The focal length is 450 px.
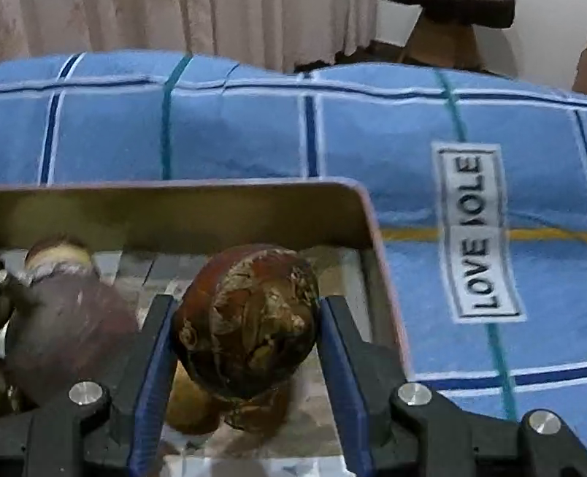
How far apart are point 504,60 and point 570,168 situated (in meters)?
2.25

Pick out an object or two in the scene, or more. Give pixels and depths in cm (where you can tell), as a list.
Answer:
- mottled brown fruit (250, 332): 10.2 cm
- metal tin (367, 234)

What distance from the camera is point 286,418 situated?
0.15 metres

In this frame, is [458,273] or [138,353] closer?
[138,353]

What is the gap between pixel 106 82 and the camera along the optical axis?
0.768ft

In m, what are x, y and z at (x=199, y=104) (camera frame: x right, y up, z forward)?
(-0.048, 0.070, 0.222)

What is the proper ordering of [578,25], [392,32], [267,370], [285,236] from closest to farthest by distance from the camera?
[267,370], [285,236], [578,25], [392,32]

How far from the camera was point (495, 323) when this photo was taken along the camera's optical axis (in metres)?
0.18

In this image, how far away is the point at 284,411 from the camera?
0.509 ft

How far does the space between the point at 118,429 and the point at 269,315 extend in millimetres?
44

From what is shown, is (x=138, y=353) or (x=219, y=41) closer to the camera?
(x=138, y=353)

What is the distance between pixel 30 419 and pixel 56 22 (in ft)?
3.98

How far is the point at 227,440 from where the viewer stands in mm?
146

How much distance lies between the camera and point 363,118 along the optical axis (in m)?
0.22

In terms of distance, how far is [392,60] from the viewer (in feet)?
7.12

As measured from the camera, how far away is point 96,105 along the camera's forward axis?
230 millimetres

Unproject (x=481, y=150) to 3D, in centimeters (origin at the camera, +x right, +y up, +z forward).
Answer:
(9.6, 4.2, 20.9)

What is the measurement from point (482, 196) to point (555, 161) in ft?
0.16
